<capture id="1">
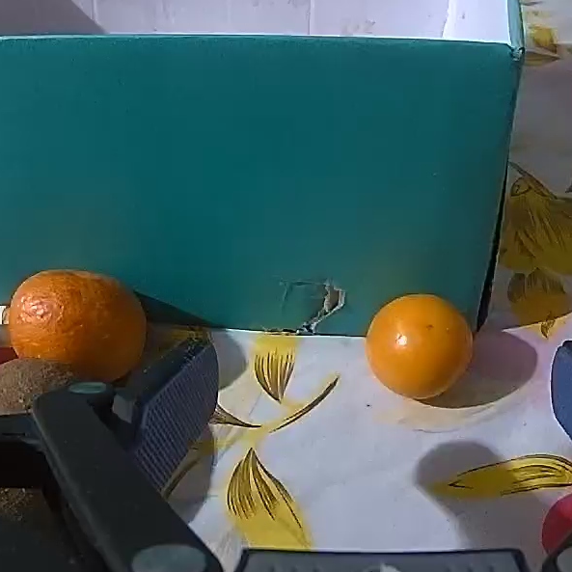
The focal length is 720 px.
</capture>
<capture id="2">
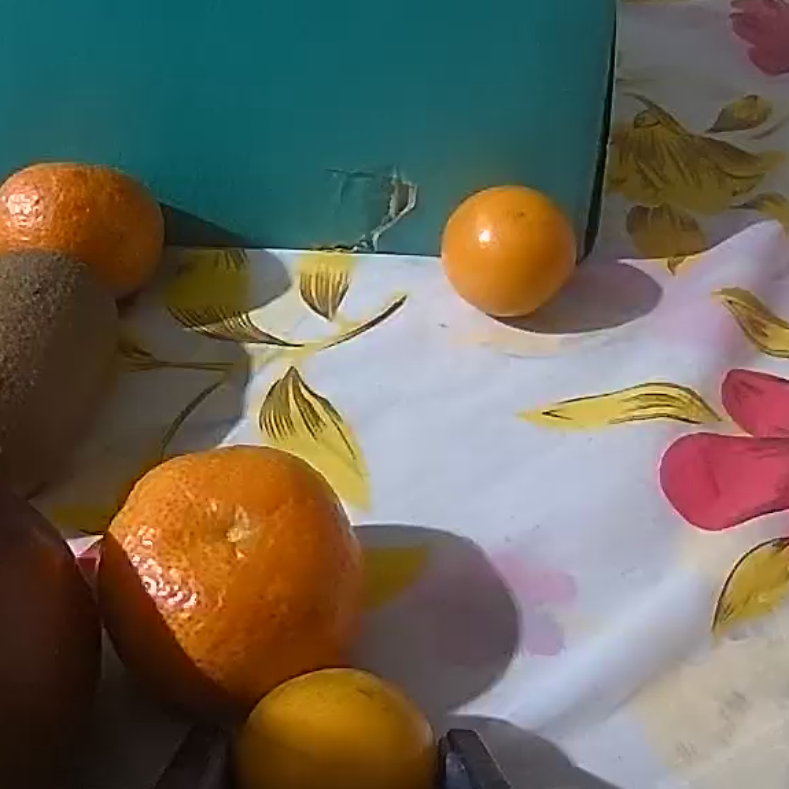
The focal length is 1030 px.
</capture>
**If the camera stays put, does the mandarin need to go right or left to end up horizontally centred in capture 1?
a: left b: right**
b: right

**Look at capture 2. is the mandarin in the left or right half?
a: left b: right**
a: left

